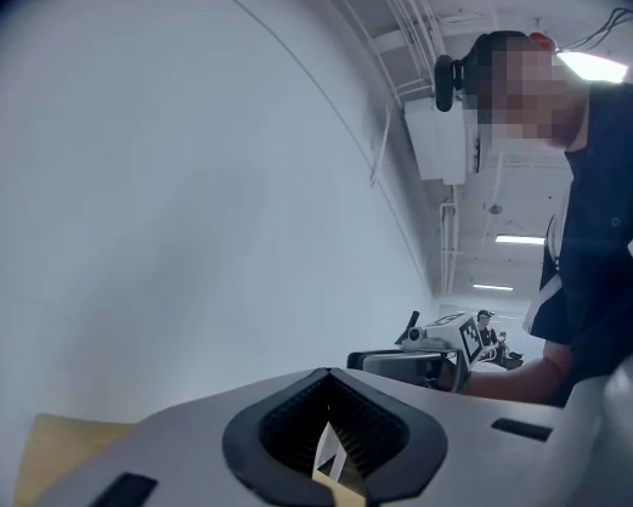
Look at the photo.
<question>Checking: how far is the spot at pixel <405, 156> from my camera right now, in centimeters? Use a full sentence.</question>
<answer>The spot at pixel <405, 156> appears at a camera distance of 204.6 cm.</answer>
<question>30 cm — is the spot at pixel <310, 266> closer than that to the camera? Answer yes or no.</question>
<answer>no</answer>
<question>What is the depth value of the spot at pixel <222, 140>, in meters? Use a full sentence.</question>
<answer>Relative to the camera, the spot at pixel <222, 140> sits at a depth of 0.464 m.</answer>
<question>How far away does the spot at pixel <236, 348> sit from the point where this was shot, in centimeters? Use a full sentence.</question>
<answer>Along the camera's viewing axis, the spot at pixel <236, 348> is 48.6 cm out.</answer>
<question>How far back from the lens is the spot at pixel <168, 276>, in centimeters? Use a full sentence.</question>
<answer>The distance between the lens and the spot at pixel <168, 276> is 36.8 cm.</answer>
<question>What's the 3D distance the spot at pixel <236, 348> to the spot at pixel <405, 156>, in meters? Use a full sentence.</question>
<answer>The actual distance between the spot at pixel <236, 348> and the spot at pixel <405, 156> is close to 2.552 m.</answer>
